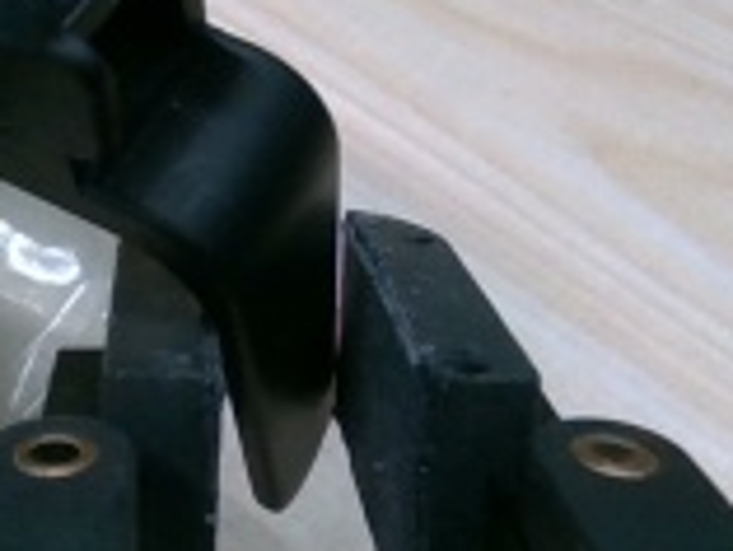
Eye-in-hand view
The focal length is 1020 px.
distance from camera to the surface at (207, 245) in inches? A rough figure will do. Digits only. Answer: 3
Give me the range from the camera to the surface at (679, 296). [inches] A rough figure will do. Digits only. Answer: 6
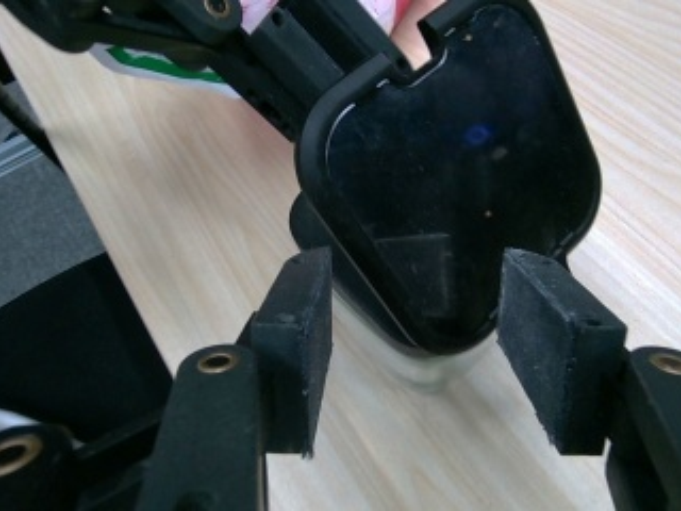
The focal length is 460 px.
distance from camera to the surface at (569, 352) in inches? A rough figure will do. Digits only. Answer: 3
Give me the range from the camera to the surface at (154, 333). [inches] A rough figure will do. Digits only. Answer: 9
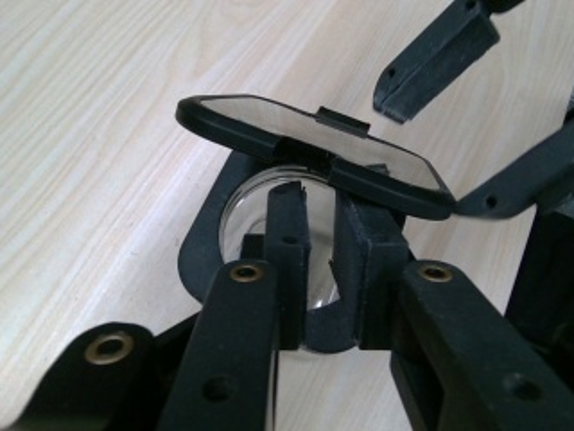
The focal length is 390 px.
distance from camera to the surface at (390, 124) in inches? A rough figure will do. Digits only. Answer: 10
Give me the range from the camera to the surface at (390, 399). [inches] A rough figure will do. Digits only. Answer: 8
